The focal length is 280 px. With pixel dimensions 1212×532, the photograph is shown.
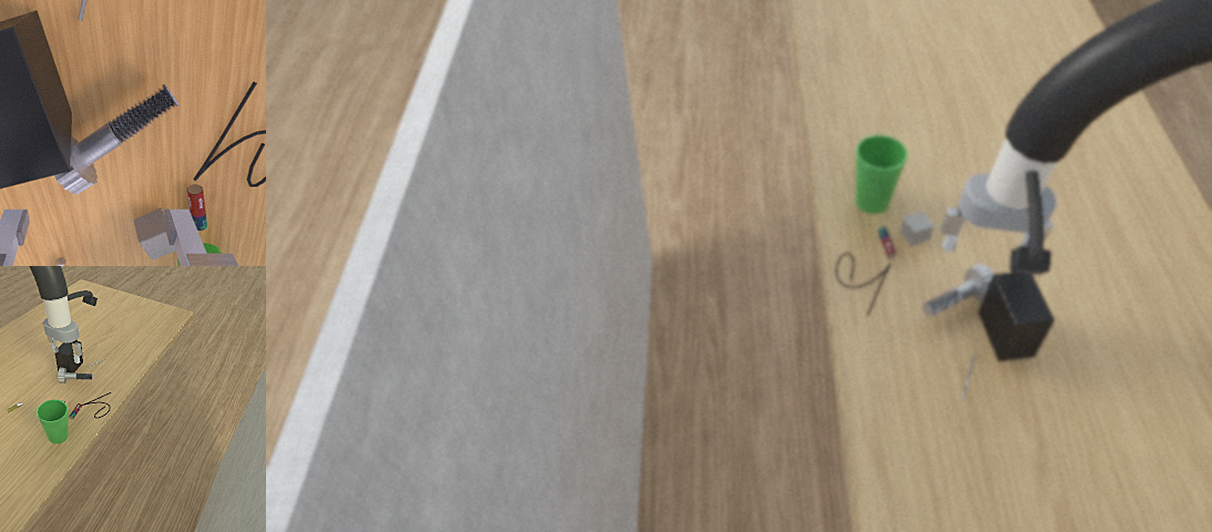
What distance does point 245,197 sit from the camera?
0.964ft

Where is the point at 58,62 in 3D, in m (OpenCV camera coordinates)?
(-0.054, -0.051, 0.200)

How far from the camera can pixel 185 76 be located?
0.223 metres

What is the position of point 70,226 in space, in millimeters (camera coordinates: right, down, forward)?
(-64, 97, 276)

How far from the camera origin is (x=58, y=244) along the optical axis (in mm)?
285

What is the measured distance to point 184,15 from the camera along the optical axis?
0.203 meters

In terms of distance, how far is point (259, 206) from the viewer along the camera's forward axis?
11.95 inches

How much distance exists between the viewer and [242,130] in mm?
255

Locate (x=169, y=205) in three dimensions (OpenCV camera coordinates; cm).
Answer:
(3.6, 7.3, 28.4)

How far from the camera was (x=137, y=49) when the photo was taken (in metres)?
0.207

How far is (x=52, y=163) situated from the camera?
0.474ft

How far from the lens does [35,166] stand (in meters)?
0.143
